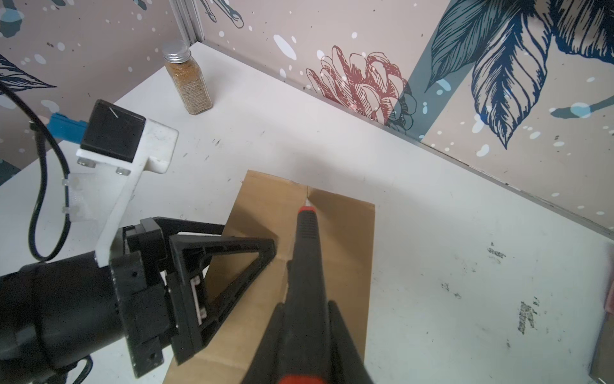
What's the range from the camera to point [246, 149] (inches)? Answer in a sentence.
Along the camera's viewing axis, point [246, 149] is 16.6 inches out.
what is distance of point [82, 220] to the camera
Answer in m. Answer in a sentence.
From the lens, point [82, 220] is about 0.132 metres away.
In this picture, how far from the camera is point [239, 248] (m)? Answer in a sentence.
The camera is separated from point [239, 248] by 0.158 metres.
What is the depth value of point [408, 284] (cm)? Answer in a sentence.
Point [408, 284] appears at a camera distance of 33.8 centimetres.
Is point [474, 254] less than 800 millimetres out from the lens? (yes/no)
Yes
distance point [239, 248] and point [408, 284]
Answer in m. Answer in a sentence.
The distance separating point [239, 248] and point [408, 284] is roughly 0.294 metres.
